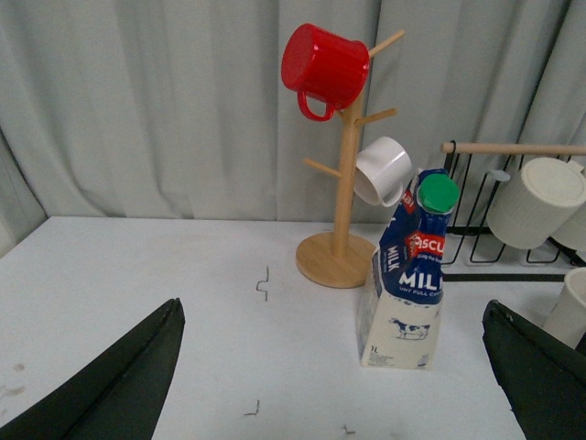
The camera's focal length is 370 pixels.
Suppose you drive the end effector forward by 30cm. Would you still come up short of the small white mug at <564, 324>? No.
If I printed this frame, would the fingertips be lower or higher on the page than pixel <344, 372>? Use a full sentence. The fingertips are higher in the frame.
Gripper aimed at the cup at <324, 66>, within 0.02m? No.
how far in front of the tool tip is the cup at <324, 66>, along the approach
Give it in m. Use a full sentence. In the pointing direction, the distance still to close between the jaws and the cup at <324, 66> is 0.309m.
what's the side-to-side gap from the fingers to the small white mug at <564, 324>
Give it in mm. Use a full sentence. Measured left/right from the fingertips, the small white mug at <564, 324> sits 274mm right.
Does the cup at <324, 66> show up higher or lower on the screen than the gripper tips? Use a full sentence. The cup at <324, 66> is higher in the photo.
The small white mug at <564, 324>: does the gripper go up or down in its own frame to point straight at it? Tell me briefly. The gripper should go down.
